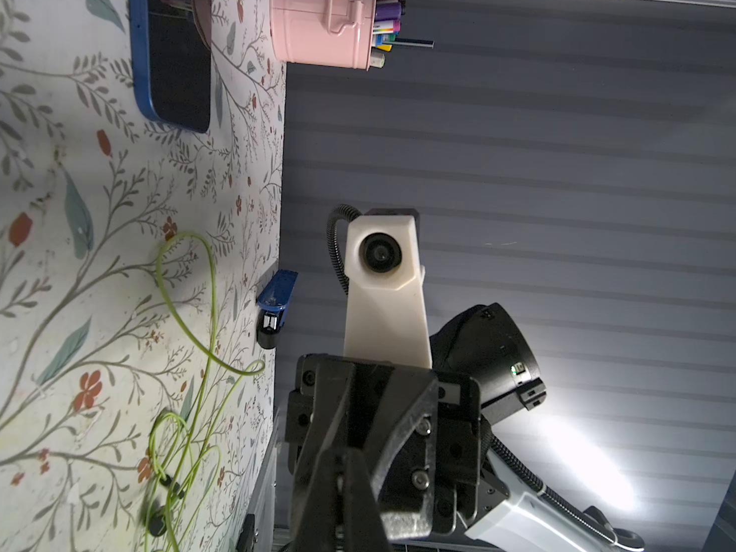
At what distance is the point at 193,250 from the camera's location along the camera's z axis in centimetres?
21.9

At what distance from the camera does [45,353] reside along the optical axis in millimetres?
107

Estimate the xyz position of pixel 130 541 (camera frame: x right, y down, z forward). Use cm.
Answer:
(-12.8, 13.4, 16.9)

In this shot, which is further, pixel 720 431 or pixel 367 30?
pixel 720 431

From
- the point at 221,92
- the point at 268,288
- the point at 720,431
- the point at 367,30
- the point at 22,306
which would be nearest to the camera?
the point at 22,306

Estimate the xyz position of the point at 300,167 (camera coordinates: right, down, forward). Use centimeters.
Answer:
(-11.3, -16.7, 54.8)

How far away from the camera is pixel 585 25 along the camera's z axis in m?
0.564

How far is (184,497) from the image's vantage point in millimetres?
228

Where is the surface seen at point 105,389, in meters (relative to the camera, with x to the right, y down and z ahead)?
(-0.118, 0.047, 0.140)

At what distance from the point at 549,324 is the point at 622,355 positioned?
15.4 cm

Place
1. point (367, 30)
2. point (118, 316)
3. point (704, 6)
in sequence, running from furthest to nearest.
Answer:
point (704, 6) → point (367, 30) → point (118, 316)

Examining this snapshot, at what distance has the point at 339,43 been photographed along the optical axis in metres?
0.383

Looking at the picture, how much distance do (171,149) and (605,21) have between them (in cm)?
68.9

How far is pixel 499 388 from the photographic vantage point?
0.738 feet

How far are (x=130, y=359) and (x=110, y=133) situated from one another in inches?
3.93

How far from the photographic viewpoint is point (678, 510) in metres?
0.759

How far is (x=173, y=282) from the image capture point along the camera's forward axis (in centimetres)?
19.4

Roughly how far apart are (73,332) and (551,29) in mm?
709

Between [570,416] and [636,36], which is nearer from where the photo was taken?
[636,36]

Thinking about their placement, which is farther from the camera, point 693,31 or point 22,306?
point 693,31

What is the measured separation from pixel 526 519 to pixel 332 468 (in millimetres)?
280

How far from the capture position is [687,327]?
675 millimetres

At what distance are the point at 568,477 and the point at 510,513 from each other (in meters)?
0.568
